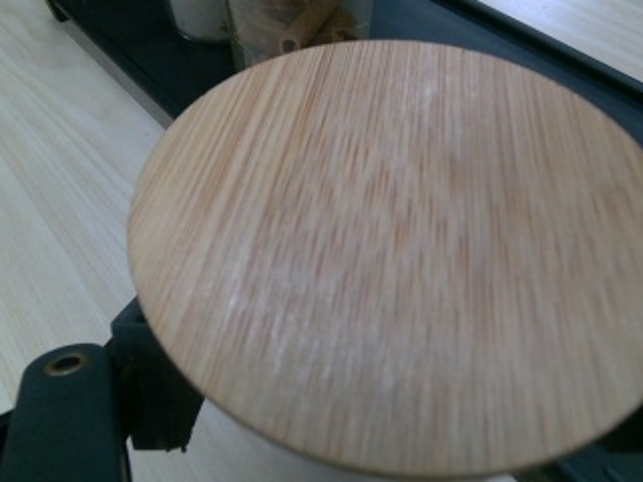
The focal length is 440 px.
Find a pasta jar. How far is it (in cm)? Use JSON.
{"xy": [276, 27], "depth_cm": 17.4}
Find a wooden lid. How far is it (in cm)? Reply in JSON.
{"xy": [412, 264], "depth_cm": 6.4}
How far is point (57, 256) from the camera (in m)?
0.186
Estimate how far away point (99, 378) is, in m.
0.067
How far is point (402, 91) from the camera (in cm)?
8.7
